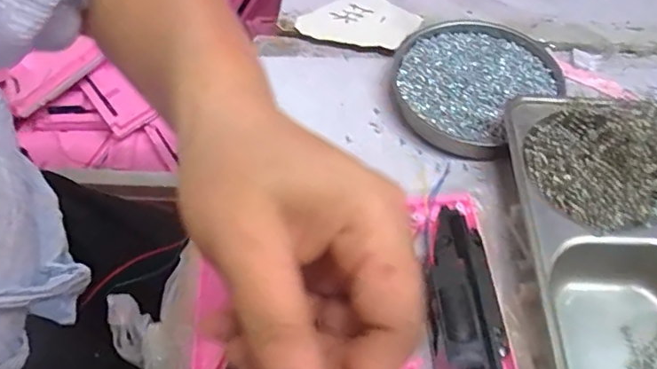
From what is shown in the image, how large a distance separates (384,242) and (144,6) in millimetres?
217

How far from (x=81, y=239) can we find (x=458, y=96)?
0.32 m

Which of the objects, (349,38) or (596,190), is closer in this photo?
(596,190)

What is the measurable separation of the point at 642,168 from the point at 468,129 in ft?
0.41

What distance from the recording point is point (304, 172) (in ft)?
0.55

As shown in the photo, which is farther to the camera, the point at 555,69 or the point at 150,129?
the point at 150,129

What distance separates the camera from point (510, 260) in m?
0.33

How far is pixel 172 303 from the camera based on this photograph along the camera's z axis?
29.1 cm

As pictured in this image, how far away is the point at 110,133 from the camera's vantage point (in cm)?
81.1

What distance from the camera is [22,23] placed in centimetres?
26.4

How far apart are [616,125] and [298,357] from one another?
28.3 cm

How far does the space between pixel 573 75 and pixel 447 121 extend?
13.3cm

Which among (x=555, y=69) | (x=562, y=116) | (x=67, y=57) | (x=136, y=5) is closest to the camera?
(x=136, y=5)

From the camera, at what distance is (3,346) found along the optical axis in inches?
10.39

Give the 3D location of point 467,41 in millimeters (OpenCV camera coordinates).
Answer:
(123, -127, 431)

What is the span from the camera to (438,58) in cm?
42.4

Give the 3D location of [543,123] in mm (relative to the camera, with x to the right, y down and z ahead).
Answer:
(153, -43, 342)

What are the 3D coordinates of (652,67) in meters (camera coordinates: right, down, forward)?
(0.296, -0.107, 0.429)

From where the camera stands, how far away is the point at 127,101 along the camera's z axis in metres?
0.76

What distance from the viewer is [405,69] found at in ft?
1.36

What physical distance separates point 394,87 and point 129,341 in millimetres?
258

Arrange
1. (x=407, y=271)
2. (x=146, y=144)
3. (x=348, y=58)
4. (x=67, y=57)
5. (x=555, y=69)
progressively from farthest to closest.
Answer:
(x=146, y=144) > (x=67, y=57) > (x=348, y=58) > (x=555, y=69) > (x=407, y=271)

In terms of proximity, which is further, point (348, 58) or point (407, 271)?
point (348, 58)
